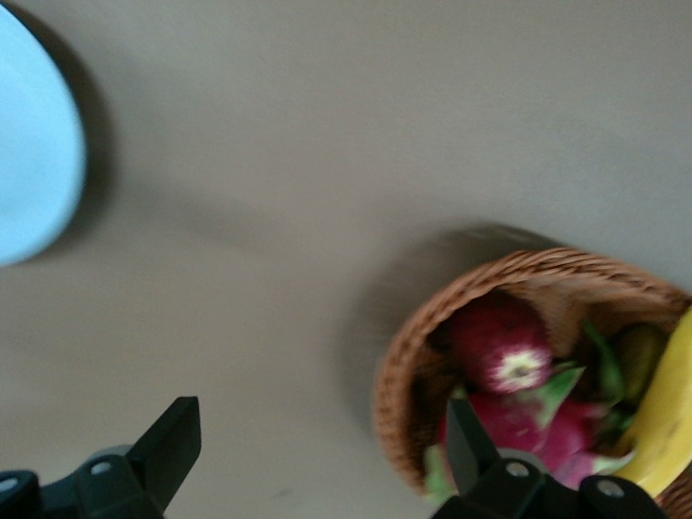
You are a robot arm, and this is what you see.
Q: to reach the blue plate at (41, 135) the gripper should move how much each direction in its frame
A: 21.2 cm to the left, then 14.2 cm up, then 14.7 cm forward
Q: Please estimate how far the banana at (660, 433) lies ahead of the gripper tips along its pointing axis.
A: around 11.3 cm
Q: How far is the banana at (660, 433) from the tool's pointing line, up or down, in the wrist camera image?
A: 6.3 cm down
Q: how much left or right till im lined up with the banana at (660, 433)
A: 22.1 cm to the right
